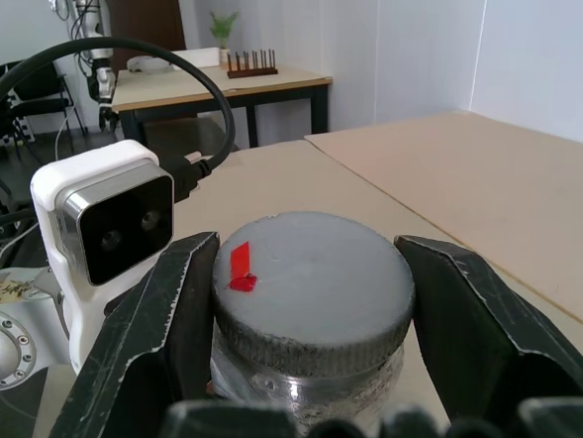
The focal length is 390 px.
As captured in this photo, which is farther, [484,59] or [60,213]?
[484,59]

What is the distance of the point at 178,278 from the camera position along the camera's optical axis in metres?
0.07

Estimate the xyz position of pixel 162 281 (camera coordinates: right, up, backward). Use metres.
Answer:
(-0.023, -0.011, -0.070)

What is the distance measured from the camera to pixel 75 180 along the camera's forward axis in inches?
5.22

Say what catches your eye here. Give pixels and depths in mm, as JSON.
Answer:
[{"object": "lid", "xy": [308, 283], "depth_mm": 86}]

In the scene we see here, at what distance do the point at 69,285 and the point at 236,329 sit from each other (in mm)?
98

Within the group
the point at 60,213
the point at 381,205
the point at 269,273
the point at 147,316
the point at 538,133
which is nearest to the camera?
the point at 147,316

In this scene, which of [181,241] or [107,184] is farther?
[107,184]

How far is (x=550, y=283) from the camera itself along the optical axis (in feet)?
1.20

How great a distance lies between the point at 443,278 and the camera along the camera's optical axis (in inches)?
3.07

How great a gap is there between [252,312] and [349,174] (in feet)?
1.82

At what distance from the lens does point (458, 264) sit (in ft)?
0.25

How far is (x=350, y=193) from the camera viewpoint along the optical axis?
55.7cm

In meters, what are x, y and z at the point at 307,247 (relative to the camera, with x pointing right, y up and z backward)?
(0.004, -0.007, -0.096)

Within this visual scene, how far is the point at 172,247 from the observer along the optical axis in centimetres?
8.4

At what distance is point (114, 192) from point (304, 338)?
9.2 centimetres

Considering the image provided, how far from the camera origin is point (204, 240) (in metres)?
0.09

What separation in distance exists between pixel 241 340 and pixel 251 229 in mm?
32
